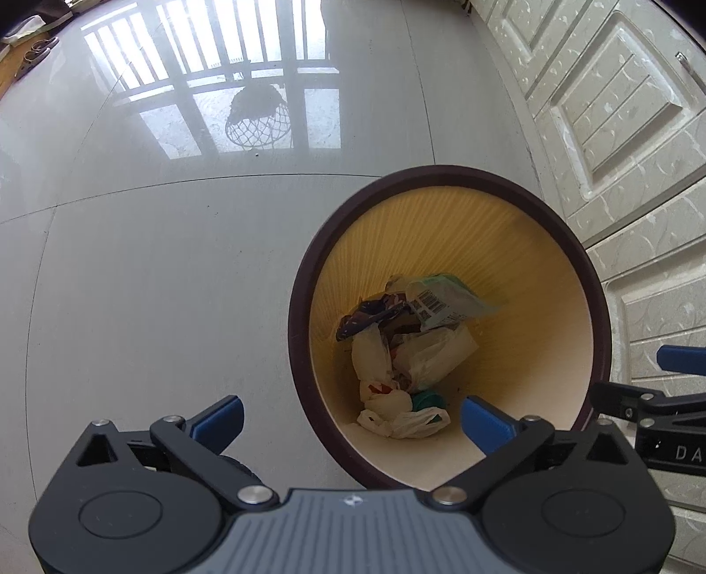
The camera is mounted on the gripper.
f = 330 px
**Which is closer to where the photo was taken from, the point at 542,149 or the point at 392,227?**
point at 392,227

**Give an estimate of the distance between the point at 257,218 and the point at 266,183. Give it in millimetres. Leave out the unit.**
70

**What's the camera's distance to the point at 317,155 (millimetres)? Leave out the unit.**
516

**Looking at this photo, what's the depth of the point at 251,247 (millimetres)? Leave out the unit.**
479

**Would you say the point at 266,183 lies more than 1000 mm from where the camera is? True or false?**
false

